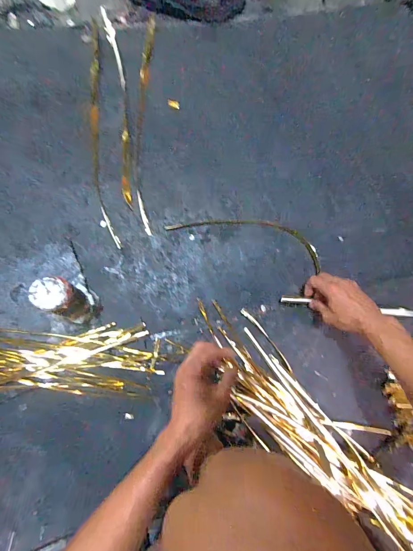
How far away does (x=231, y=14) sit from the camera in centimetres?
67.5

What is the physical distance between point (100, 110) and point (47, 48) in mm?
174

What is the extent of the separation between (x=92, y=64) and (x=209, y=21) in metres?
0.281

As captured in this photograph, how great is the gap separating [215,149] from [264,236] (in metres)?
0.214

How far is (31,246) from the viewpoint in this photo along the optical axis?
544 millimetres

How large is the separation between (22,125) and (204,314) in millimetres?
510

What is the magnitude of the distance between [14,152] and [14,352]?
14.62 inches

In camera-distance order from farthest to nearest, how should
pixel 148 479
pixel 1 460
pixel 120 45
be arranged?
1. pixel 120 45
2. pixel 1 460
3. pixel 148 479

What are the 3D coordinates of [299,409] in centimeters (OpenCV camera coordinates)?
(18.7, 27.0, 59.5)

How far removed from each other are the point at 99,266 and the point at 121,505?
0.388m

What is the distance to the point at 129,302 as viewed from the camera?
0.579m

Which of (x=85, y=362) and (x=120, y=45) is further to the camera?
(x=120, y=45)

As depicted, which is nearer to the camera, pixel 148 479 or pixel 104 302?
pixel 148 479

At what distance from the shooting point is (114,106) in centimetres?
60.6

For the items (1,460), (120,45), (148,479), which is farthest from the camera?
(120,45)

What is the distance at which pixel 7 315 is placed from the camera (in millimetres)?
536

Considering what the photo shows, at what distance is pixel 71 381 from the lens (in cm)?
55.5

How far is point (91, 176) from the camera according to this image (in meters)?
0.595

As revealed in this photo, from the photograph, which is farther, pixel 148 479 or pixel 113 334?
pixel 113 334

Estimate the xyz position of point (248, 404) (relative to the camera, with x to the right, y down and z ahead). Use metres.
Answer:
(0.084, 0.256, 0.584)

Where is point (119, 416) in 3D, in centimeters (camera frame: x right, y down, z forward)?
(-16.4, 26.7, 55.7)

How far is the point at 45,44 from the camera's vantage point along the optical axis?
0.615 m

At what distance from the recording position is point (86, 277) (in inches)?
22.31
